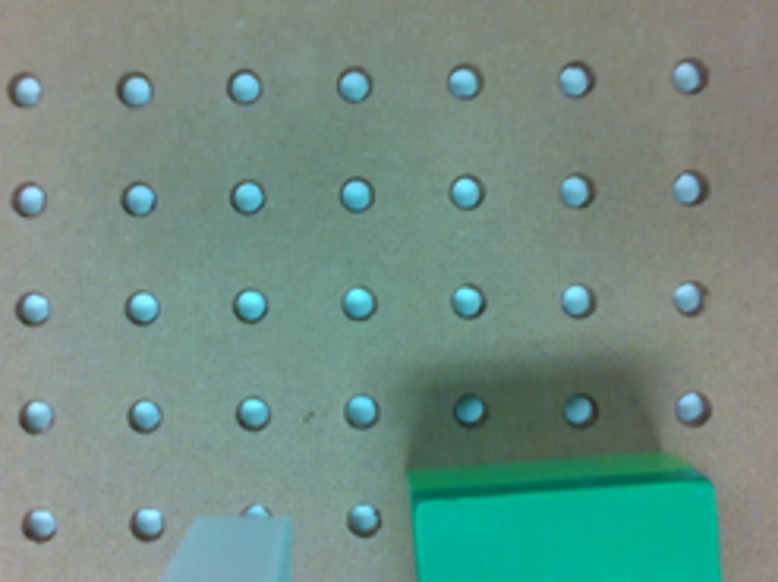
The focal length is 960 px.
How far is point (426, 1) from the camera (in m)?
0.22
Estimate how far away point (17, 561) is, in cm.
22.7
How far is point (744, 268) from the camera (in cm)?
22.2
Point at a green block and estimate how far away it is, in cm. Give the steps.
Pixel: (577, 567)
Edges: (420, 581), (718, 562)
Apparent size = sqrt((718 - 420)^2 + (581 - 562)^2) = 299 px
Physical size ≈ 5.9 cm
Distance = focal length * physical size / apparent size = 960 * 5.9 / 299 = 18.9 cm
